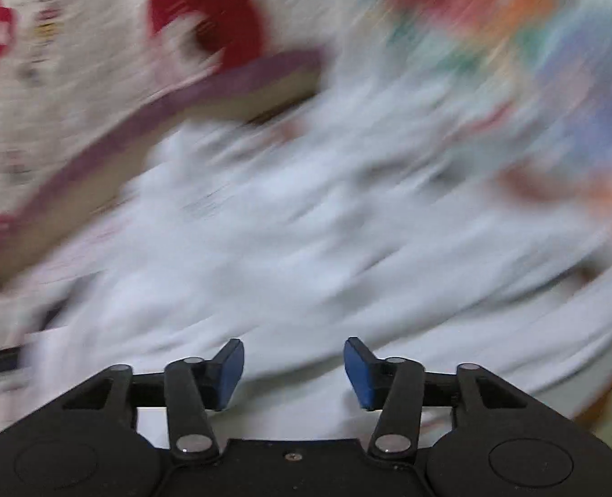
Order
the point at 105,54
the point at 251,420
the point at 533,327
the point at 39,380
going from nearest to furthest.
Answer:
the point at 533,327 → the point at 251,420 → the point at 39,380 → the point at 105,54

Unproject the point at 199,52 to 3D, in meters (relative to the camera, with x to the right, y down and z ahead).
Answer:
(-0.143, -0.273, 0.391)

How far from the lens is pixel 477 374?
3.20 inches

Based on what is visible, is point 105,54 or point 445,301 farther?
point 105,54

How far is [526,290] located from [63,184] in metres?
0.70

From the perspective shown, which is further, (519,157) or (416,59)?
(416,59)

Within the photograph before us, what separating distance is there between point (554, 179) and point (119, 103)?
1.923ft

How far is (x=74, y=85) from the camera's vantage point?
398 millimetres

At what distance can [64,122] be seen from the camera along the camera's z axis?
431mm

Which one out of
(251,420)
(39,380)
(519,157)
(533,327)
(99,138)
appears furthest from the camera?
(99,138)

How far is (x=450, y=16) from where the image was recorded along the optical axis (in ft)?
1.06

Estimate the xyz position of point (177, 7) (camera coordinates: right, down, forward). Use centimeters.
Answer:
(-16.8, -33.3, 34.7)

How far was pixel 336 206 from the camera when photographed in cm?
32.1

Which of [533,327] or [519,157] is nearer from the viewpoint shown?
[533,327]

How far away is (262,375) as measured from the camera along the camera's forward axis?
23.7 centimetres

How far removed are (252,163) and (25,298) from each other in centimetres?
55.7

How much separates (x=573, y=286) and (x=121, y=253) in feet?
1.69

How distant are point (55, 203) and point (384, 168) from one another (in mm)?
606

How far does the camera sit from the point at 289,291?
278 mm

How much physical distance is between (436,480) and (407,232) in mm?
242

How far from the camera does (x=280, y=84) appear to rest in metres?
0.49

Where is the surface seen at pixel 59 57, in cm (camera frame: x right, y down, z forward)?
(-37.8, -31.1, 35.7)

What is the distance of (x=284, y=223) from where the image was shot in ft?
1.10
